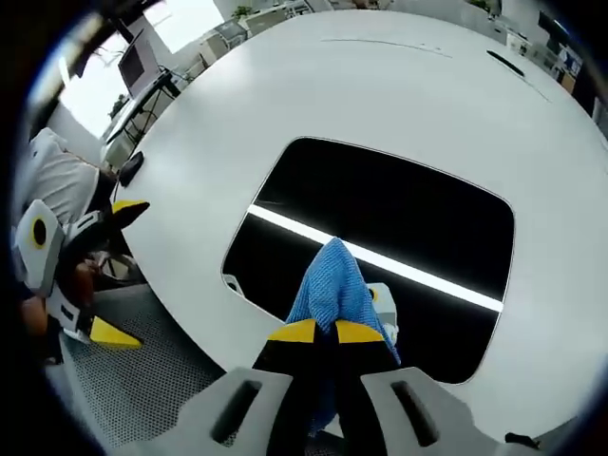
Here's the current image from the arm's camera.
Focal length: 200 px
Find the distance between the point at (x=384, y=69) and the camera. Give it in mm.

The camera is 214 mm from the point at (x=384, y=69).

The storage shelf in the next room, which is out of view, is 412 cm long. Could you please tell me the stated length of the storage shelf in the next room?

412 cm

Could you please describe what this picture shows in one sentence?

A gripper with yellow-tipped fingers holds a blue cloth over a dark, shiny rectangular panel on a white table, with a second gripper at the left and an office-like room behind.

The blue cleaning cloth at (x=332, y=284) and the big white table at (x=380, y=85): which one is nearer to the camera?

That's the blue cleaning cloth.

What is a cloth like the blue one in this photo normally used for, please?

It is normally used for wiping and cleaning surfaces.

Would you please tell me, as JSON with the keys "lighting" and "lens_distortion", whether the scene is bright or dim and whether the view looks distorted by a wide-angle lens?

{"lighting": "bright", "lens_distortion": true}

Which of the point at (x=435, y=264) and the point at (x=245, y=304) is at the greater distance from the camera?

The point at (x=245, y=304) is further away.

